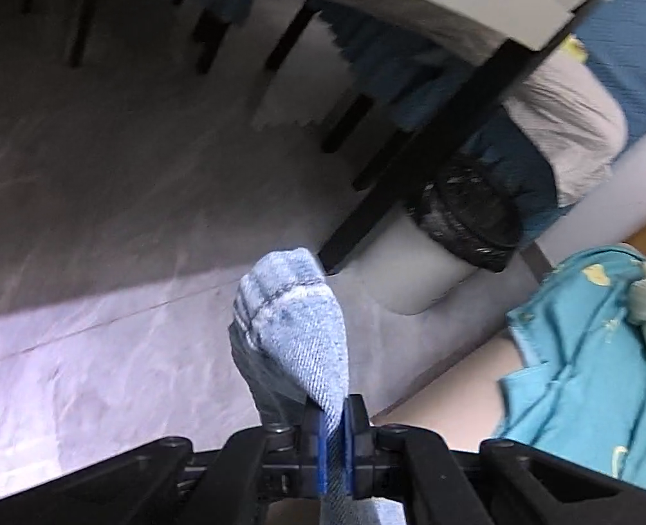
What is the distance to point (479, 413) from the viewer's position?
391mm

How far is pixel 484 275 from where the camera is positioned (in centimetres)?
118.0

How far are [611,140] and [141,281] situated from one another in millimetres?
806

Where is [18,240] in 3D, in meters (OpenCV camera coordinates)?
(-0.475, -0.042, 0.641)

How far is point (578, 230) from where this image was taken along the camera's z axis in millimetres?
1167

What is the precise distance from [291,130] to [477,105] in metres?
0.58

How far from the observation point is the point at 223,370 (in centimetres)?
70.2

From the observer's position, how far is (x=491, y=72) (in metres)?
0.58

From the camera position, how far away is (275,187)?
975 millimetres

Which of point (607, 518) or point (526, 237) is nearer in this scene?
point (607, 518)

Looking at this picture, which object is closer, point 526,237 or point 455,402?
point 455,402

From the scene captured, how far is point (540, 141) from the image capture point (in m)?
0.74

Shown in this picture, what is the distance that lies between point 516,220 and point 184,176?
0.63 meters

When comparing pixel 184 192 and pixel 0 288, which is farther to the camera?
pixel 184 192

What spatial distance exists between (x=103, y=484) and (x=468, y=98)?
25.44 inches

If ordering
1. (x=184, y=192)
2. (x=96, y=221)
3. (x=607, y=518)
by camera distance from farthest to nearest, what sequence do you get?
(x=184, y=192), (x=96, y=221), (x=607, y=518)

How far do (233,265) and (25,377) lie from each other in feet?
1.30

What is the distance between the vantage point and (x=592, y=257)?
30.82 inches

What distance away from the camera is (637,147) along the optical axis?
0.99m

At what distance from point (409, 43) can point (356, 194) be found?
0.38 meters

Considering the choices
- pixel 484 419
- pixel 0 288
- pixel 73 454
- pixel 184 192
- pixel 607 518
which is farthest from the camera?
pixel 184 192

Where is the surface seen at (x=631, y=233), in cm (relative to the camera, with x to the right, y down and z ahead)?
(79.0, -8.7, 104.8)

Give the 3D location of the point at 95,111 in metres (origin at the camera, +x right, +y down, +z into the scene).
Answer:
(-0.453, -0.306, 0.850)
